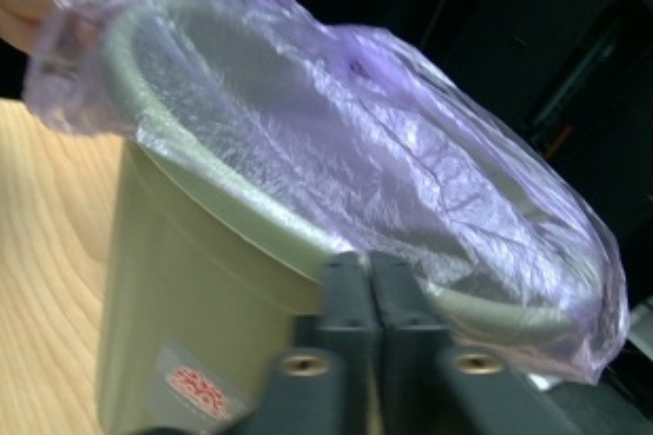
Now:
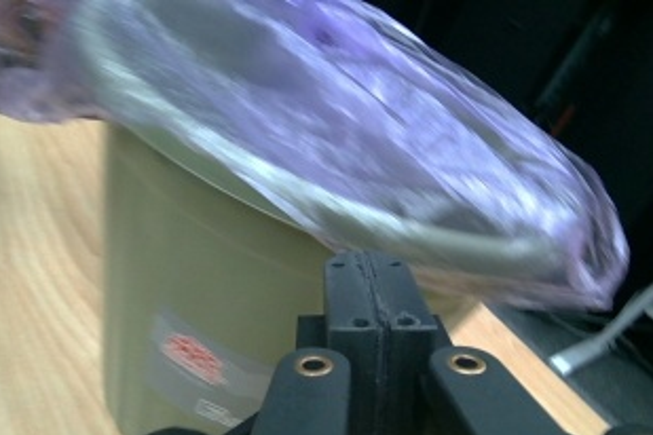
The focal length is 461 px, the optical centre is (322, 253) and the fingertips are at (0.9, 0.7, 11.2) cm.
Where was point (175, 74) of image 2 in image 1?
[208, 107]
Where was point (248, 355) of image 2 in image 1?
[251, 393]
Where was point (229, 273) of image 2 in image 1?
[247, 316]
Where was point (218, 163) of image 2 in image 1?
[239, 206]
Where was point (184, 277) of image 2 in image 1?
[199, 315]
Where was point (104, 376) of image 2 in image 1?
[98, 391]
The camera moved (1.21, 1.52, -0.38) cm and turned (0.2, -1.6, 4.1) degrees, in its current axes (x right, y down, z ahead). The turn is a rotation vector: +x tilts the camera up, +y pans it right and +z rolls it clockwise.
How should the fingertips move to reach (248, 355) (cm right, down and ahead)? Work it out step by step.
Same point in image 1: (251, 393)
Lens distortion: small
With the camera's turn undone = (251, 393) rotated by (-0.2, 1.6, -4.1) degrees = (274, 399)
Disparity in y = 399 − 355 = 44 px
Pixels from centre = 399 − 253 = 146 px
Depth = (focal length × move down − pixels from centre × move ahead) / disparity = (461 × 1.52 − 146 × (-0.38)) / 44 = (700.72 − (-55.48)) / 44 = 756.2 / 44 = 17.2 cm
Right of the camera = (x − centre x) × depth / focal length = (248 − 322) × 17.2 / 461 = -2.8 cm
Down from the camera = (y − centre y) × depth / focal length = (355 − 253) × 17.2 / 461 = 3.8 cm
Offset = (right, down, depth) − fingertips = (-2.8, 3.8, 17.2) − (0.9, 0.7, 11.2) = (-3.7, 3.1, 6.0) cm
Between the fingers? no
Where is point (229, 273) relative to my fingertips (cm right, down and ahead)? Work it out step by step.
Same point in image 1: (247, 316)
Lens distortion: small
With the camera's turn undone = (247, 316) rotated by (-0.2, 1.6, -4.1) degrees = (265, 322)
Disparity in y = 322 − 273 = 49 px
Pixels from centre = 322 − 253 = 69 px
Depth = (focal length × move down − pixels from centre × move ahead) / disparity = (461 × 1.52 − 69 × (-0.38)) / 49 = (700.72 − (-26.22)) / 49 = 726.94 / 49 = 14.8 cm
Right of the camera = (x − centre x) × depth / focal length = (229 − 322) × 14.8 / 461 = -3.0 cm
Down from the camera = (y − centre y) × depth / focal length = (273 − 253) × 14.8 / 461 = 0.6 cm
Offset = (right, down, depth) − fingertips = (-3.0, 0.6, 14.8) − (0.9, 0.7, 11.2) = (-3.9, -0.1, 3.6) cm
Between the fingers? no
